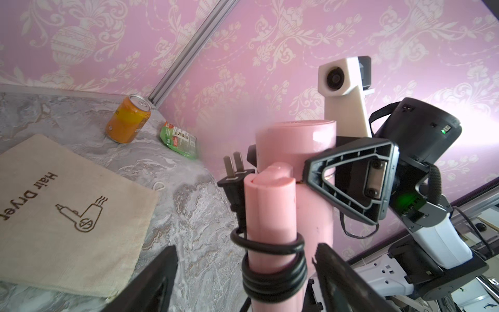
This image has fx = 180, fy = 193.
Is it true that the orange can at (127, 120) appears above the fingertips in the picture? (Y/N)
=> Y.
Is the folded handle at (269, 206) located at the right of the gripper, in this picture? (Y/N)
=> Y.
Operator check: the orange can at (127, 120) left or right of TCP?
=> Left.
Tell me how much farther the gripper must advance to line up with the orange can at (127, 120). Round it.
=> 34 centimetres.
